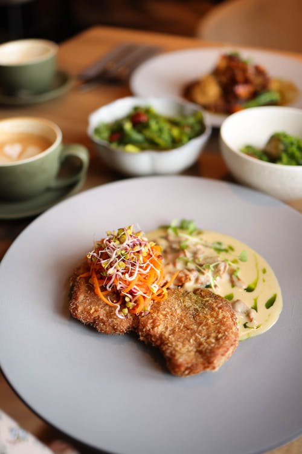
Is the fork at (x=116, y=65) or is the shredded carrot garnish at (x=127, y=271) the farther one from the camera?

The fork.

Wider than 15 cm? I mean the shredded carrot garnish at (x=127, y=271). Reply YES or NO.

NO.

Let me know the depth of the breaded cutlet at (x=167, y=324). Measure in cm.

60.2 cm.

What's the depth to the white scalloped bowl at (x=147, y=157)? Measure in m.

0.745 m.

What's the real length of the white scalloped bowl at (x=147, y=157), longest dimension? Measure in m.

0.129 m.

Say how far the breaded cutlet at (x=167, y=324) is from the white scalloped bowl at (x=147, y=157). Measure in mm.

216 mm.

